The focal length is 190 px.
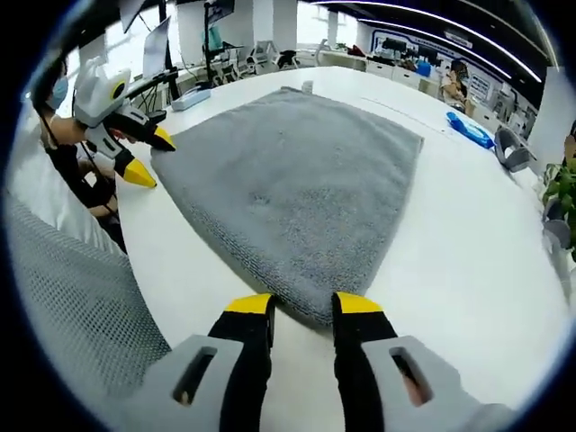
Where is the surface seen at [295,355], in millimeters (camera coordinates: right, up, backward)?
(-2, -94, -97)

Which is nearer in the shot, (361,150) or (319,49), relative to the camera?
(361,150)

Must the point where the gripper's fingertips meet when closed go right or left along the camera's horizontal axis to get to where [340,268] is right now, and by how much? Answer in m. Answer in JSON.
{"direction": "right", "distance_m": 0.020}

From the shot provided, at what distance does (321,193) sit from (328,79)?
0.61 m

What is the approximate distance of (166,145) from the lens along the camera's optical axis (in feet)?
0.77

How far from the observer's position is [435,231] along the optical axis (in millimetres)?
159

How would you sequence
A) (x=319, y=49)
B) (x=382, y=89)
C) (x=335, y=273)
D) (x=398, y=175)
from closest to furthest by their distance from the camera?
(x=335, y=273) → (x=398, y=175) → (x=382, y=89) → (x=319, y=49)

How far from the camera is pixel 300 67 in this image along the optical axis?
2255 mm

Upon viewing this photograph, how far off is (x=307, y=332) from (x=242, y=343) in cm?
6.1

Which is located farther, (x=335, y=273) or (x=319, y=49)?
(x=319, y=49)

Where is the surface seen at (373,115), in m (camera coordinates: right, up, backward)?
(0.153, 0.194, -0.336)

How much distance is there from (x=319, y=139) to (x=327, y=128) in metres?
0.04

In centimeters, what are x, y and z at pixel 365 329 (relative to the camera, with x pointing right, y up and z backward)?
(2.8, -5.1, -6.5)

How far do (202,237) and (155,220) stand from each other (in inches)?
2.76

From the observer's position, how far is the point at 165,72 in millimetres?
417

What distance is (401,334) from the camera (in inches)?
4.00

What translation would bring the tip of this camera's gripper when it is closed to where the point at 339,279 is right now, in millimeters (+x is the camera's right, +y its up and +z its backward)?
(18, 6, -1)

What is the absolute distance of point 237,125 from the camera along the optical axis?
285 millimetres

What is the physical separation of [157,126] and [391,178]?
348 mm

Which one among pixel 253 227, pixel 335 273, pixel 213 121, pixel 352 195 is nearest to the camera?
pixel 335 273

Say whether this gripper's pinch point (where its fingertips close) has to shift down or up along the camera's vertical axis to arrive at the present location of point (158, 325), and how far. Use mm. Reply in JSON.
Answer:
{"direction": "down", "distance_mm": 34}

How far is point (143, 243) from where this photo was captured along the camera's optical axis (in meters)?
0.14

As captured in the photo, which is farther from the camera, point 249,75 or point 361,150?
point 249,75

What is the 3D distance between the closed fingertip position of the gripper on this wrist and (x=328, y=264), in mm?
21

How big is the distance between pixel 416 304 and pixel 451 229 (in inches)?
4.13

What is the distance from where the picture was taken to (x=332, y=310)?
104 mm

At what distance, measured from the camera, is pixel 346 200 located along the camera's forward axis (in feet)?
0.59
